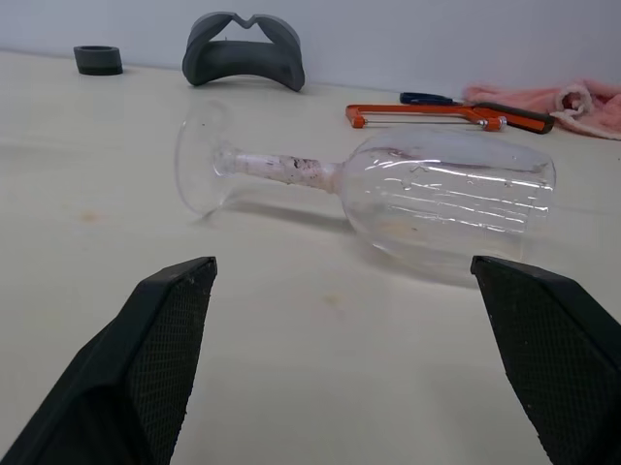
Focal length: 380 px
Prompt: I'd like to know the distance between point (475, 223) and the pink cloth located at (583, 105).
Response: I get 0.488 m.

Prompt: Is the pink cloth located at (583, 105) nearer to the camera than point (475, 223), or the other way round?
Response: Point (475, 223) is closer.

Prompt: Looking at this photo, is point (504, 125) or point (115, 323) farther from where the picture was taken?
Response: The more distant is point (504, 125).

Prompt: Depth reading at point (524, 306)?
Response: Roughly 0.079 m.

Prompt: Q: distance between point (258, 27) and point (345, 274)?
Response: Somewhere around 0.517 m.

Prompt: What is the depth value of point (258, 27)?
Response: 0.582 m from the camera.

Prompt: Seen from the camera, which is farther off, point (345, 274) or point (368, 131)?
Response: Point (368, 131).

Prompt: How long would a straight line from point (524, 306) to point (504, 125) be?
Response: It's about 0.512 m.

